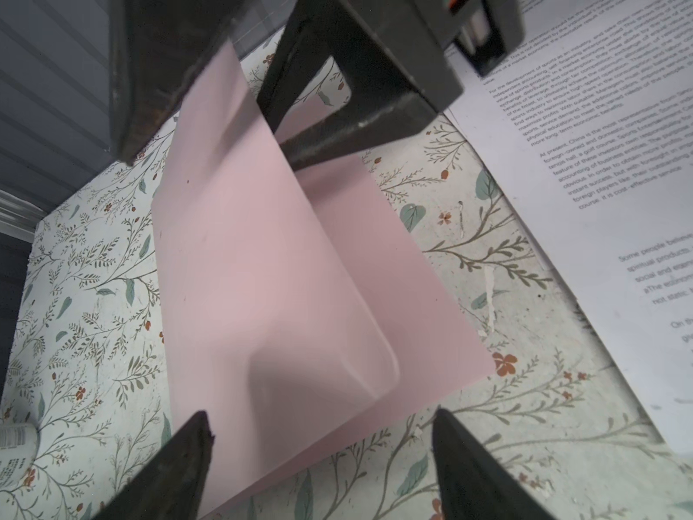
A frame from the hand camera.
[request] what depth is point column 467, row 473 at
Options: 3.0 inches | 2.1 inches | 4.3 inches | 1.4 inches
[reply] 3.0 inches
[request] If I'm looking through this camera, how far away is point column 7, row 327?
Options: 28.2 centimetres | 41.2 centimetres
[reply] 41.2 centimetres
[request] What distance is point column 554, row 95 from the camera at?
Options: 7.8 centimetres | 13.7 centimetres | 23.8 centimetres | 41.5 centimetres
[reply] 23.8 centimetres
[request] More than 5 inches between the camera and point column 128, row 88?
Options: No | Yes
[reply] No
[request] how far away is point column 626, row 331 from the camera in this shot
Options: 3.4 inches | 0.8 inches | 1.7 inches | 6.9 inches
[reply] 6.9 inches
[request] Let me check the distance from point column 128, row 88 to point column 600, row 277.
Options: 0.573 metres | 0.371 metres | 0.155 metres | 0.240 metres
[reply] 0.240 metres
